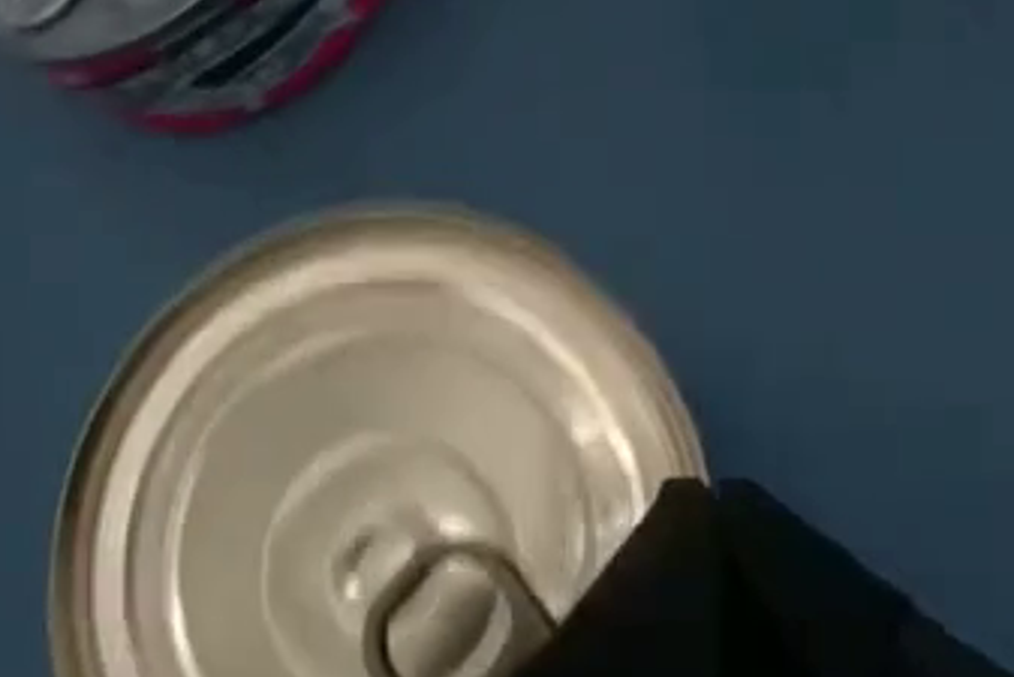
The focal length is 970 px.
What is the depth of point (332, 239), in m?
0.12
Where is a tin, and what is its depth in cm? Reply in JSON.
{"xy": [389, 434], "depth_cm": 12.5}
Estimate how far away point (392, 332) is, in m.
0.12
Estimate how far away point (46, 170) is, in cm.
19.7
